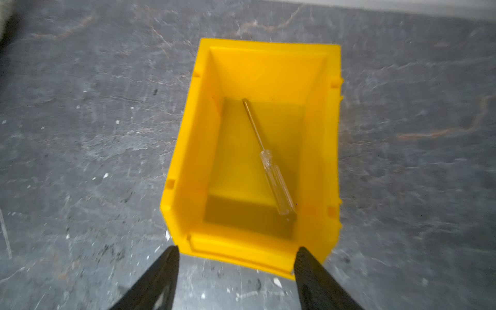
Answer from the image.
the screwdriver located at column 268, row 158 camera distance: 20 cm
camera-to-bin located at column 319, row 134 distance: 13 cm
distance camera to the dark grey table located at column 80, row 134: 24 cm
the bin located at column 319, row 134_width: 12 cm
